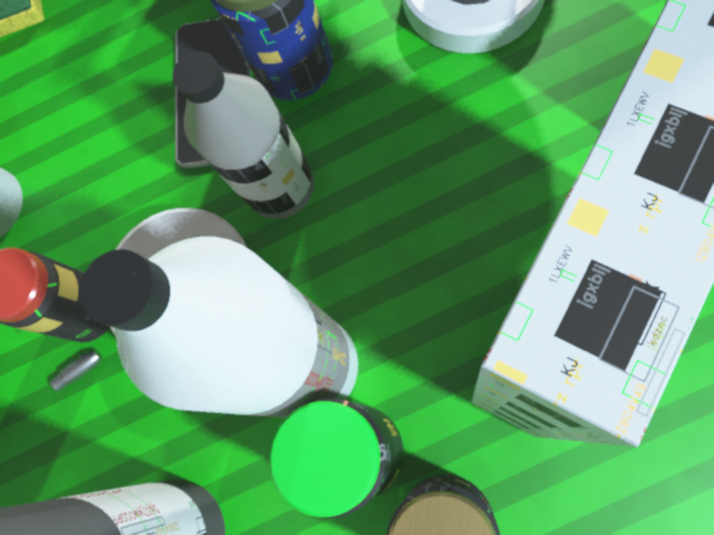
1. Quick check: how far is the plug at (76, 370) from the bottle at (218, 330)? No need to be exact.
34 centimetres
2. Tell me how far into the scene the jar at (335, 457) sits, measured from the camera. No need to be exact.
It's 38 centimetres away.
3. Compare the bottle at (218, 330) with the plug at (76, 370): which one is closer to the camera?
I'd say the bottle.
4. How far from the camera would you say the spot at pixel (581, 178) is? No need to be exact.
The depth is 23 centimetres.
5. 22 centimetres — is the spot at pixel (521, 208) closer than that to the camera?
No.
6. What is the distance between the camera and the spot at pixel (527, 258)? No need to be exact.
It's 53 centimetres away.
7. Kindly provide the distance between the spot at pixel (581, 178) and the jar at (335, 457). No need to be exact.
The distance is about 23 centimetres.
